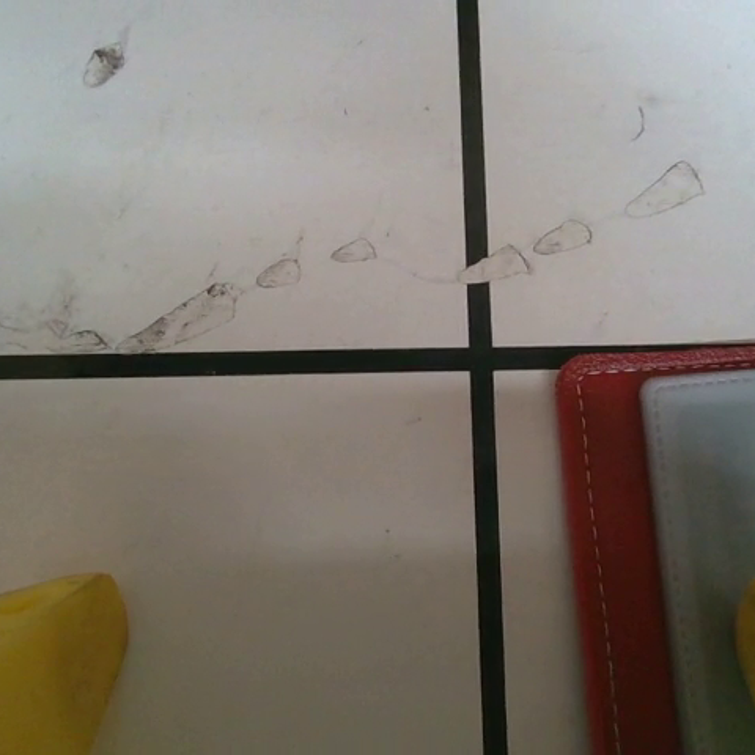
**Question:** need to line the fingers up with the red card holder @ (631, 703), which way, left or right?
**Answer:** right

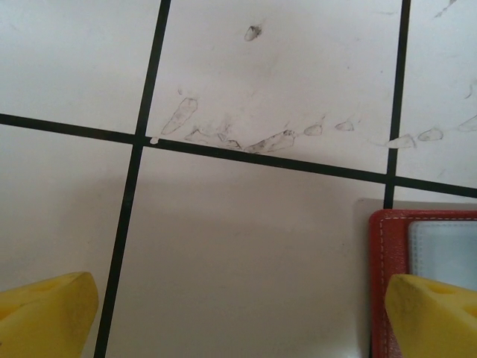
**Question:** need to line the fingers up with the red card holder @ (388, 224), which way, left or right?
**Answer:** right

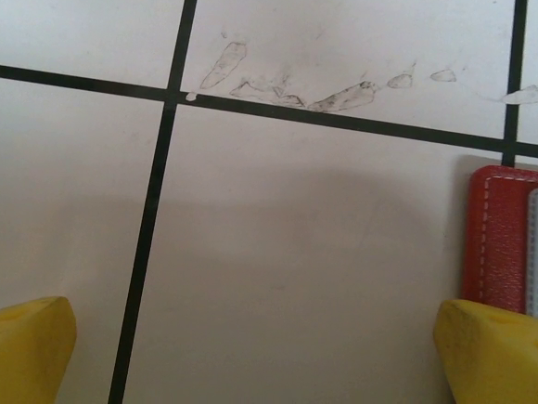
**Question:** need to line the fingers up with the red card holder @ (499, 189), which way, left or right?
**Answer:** right

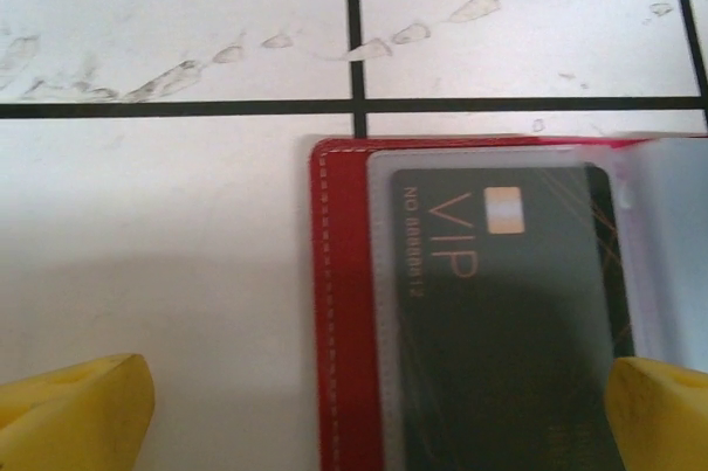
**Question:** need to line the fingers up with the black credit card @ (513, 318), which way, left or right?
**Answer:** right

